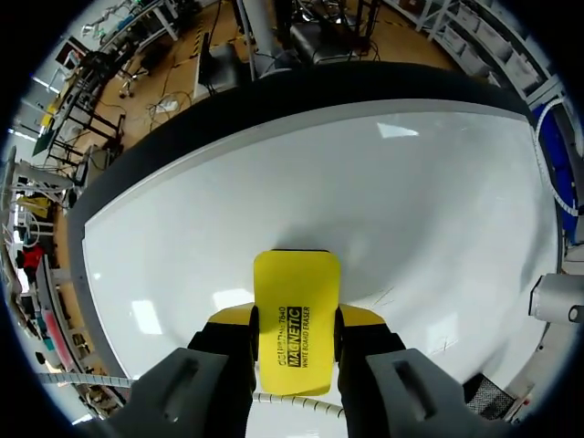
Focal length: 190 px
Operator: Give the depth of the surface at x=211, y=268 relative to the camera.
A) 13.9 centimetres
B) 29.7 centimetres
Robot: A
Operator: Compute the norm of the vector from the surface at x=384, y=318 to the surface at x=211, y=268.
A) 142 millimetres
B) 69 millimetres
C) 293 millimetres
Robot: A
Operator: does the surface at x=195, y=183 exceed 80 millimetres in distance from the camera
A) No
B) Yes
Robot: B
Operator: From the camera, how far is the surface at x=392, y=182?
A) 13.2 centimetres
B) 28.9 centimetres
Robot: A
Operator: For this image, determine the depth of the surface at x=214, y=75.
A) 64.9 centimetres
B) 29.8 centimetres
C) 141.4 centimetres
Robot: A
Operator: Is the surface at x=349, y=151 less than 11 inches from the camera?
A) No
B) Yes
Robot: B
